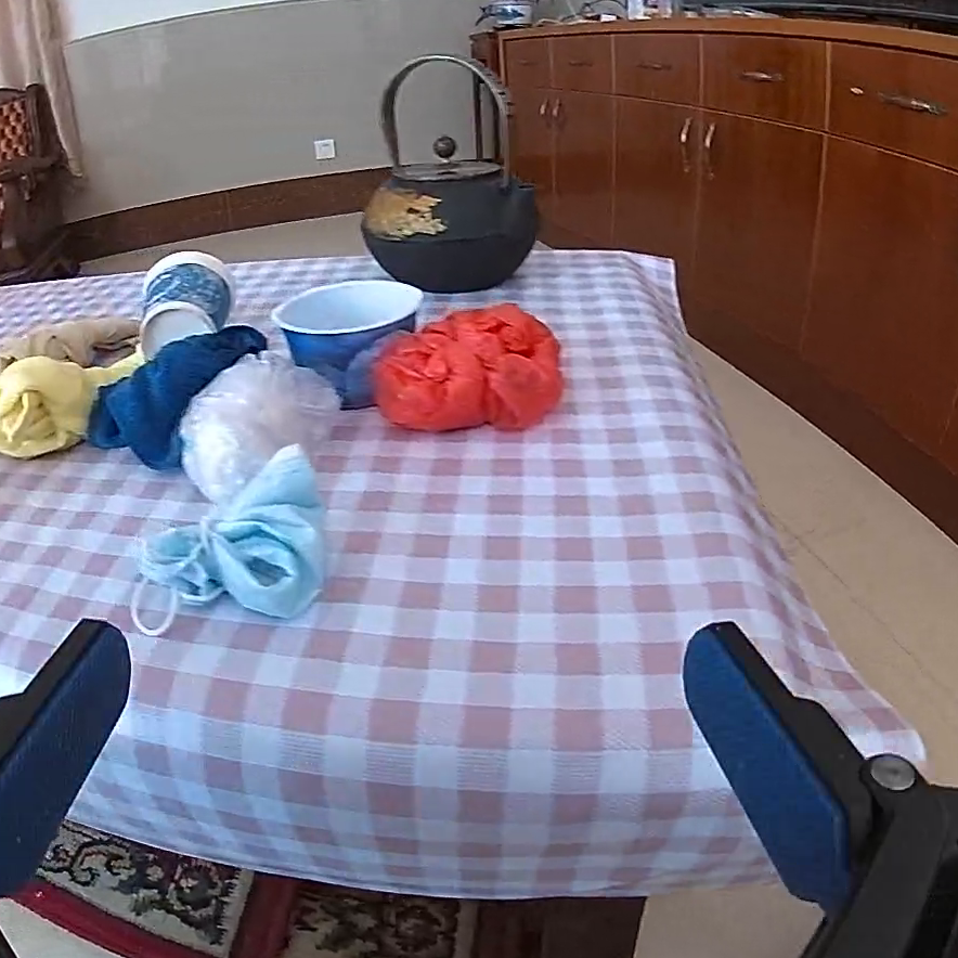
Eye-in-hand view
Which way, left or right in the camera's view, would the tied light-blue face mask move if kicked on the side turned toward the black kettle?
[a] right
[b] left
b
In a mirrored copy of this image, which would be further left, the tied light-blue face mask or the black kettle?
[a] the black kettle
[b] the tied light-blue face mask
a
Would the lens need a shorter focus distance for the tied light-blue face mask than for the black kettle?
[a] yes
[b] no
a
